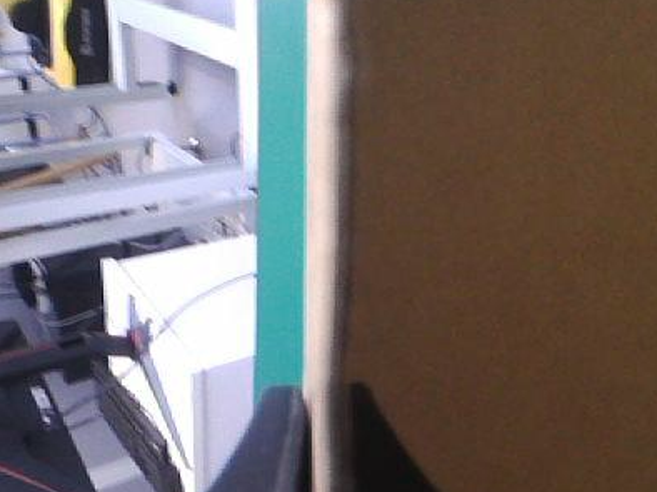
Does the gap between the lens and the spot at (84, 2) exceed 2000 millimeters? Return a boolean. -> True
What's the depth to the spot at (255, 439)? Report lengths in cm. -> 9.9
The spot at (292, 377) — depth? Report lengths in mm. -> 625
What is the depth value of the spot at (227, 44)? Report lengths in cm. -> 215.8
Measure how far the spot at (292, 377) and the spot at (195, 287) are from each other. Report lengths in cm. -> 109.9
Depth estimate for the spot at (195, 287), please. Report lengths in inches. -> 66.8
